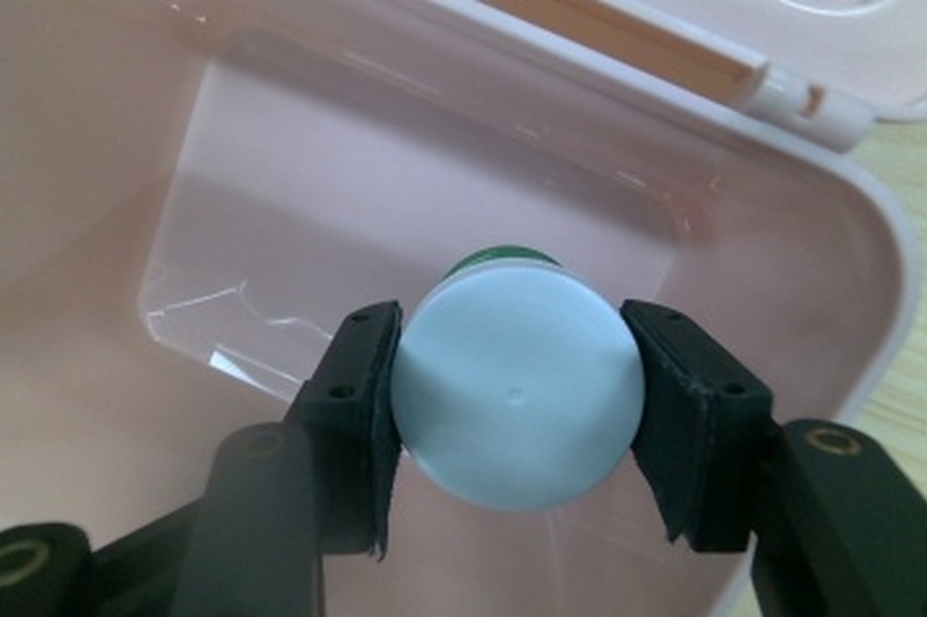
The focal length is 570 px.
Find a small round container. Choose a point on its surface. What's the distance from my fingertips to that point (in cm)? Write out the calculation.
Where the fingertips would meet: pixel (504, 345), depth ≈ 11.2 cm
Small round container: pixel (516, 370), depth ≈ 8.7 cm
Ahead = object depth - fingertip depth = 8.7 - 11.2 = -2.5 cm
Right of the fingertips ≈ 0.0 cm
Down from the fingertips ≈ 0.3 cm
Distance = √(ahead² + right² + down²) = √((-2.5)² + 0.0² + 0.3²) = 2.5 cm
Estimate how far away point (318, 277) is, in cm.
24.2
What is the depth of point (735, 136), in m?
0.100
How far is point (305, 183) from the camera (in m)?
0.235
